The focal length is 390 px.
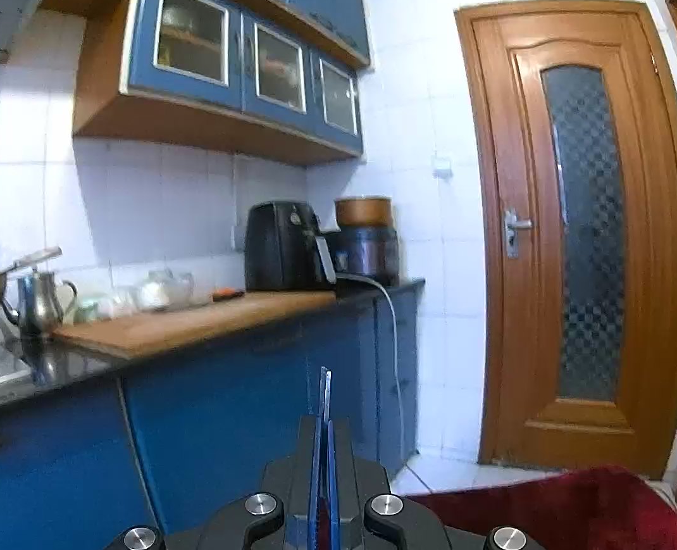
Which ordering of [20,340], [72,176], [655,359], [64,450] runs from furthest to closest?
1. [655,359]
2. [72,176]
3. [20,340]
4. [64,450]

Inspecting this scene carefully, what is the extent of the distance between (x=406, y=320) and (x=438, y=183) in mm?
556

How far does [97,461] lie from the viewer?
0.447 metres

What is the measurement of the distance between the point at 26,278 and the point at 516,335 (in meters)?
1.569

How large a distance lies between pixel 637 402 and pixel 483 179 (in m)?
1.055

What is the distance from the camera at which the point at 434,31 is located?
4.652 ft

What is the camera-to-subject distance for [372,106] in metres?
1.600

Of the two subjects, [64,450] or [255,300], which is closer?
[64,450]

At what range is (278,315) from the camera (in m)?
0.800

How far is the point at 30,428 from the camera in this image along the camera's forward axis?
0.366 metres

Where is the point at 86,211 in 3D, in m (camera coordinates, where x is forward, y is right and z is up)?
(0.906, -0.687, 0.196)

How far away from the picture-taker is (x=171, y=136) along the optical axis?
1081mm

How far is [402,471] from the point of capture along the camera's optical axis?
1.471 metres

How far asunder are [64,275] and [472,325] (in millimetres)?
1405

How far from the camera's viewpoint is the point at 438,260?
1521 millimetres

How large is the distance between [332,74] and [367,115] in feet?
0.860

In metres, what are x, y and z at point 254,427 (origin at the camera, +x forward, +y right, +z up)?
(0.749, -0.175, -0.312)

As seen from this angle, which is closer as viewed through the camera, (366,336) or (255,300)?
(255,300)

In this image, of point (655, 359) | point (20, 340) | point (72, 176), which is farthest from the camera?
point (655, 359)

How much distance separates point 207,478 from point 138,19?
3.389 feet

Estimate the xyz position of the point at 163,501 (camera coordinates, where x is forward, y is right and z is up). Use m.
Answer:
(0.535, -0.301, -0.378)

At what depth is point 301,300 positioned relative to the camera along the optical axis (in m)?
0.902

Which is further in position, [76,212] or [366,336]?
[366,336]
